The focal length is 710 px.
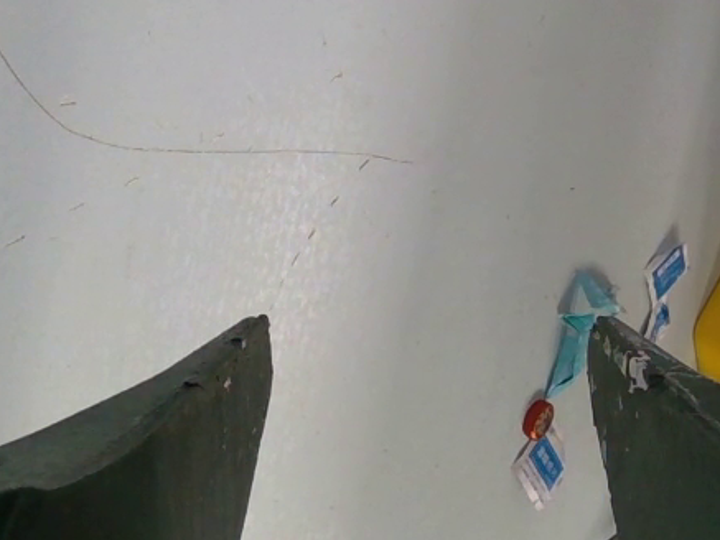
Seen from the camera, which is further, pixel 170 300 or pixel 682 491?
pixel 170 300

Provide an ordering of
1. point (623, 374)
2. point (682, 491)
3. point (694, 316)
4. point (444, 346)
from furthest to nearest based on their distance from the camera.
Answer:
point (694, 316), point (444, 346), point (623, 374), point (682, 491)

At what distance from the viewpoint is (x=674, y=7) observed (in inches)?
16.79

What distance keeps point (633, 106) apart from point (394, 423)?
0.808ft

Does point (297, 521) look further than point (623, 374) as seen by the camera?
Yes

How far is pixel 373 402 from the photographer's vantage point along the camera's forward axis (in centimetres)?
32.8

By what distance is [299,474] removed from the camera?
308mm

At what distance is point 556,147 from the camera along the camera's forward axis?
1.225 feet

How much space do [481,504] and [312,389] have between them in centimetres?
19.1

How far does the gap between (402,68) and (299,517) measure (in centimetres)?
19.6

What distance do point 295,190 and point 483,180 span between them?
114 mm

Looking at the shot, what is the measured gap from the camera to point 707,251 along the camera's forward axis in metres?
0.598

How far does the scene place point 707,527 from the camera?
0.266ft

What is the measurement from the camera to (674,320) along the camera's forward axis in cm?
59.0

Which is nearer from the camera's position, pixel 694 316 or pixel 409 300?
pixel 409 300

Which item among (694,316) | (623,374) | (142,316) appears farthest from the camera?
(694,316)

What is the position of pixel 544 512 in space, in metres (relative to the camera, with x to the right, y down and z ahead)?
(0.134, 0.176, 0.508)

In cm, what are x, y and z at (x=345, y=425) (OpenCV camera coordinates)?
(-0.6, 6.9, 31.9)

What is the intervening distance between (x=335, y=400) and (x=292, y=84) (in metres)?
0.137

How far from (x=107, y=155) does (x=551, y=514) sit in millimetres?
433

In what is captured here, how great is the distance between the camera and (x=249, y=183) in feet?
0.804

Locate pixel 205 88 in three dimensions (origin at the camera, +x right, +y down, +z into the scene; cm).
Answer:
(-4.7, -5.6, 22.3)

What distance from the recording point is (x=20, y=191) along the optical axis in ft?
0.644
